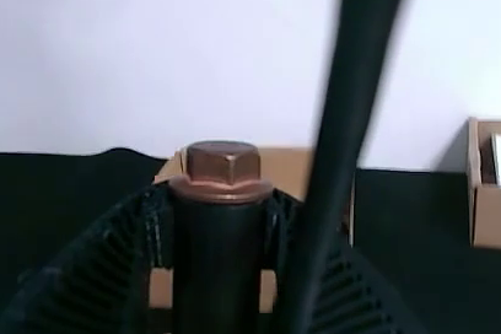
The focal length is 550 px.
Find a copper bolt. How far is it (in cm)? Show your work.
Position in the image: (224, 168)
Edges: (221, 141), (221, 203)
Apparent span = 203 − 141 = 62 px
Real span ≈ 1.3 cm
Distance from the camera = focal length × real span / apparent span = 550 × 1.3 / 62 = 11.5 cm
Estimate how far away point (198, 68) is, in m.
0.519
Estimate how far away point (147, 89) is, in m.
0.542
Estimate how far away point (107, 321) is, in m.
0.087
